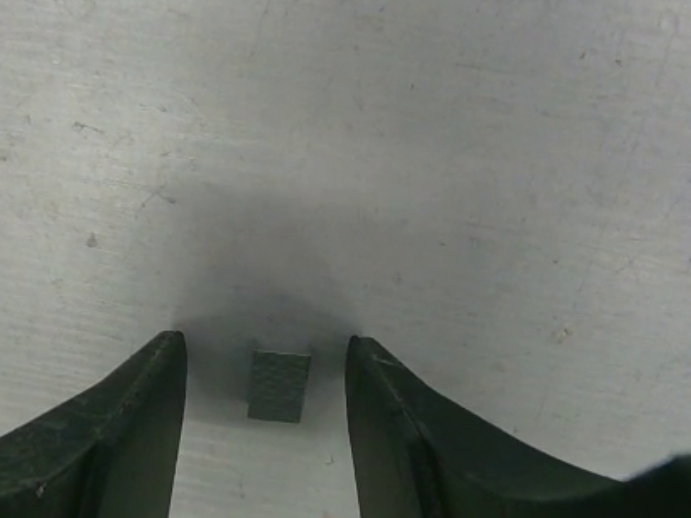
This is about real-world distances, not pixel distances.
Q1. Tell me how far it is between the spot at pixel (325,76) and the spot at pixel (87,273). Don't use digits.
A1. seven centimetres

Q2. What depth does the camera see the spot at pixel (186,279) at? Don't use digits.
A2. fourteen centimetres

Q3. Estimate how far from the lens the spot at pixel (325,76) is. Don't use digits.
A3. thirteen centimetres

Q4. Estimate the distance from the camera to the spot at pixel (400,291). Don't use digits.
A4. fifteen centimetres

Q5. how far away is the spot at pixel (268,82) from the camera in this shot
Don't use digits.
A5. thirteen centimetres

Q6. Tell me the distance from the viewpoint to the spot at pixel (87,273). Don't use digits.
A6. fourteen centimetres

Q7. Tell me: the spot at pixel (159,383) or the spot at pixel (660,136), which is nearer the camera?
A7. the spot at pixel (159,383)

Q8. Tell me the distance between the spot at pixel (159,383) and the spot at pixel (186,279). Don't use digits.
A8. four centimetres

